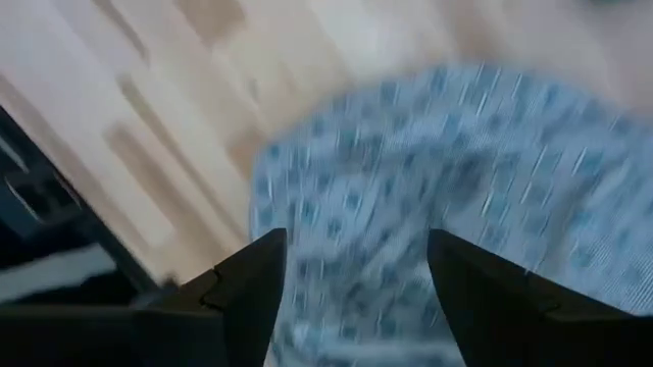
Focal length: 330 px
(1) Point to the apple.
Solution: No apple in view, so I can't say.
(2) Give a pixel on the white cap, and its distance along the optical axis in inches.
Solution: I can't spot any white cap.
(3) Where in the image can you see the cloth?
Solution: (409, 174)
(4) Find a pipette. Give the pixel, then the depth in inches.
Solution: This image doesn't seem to have a pipette in it.
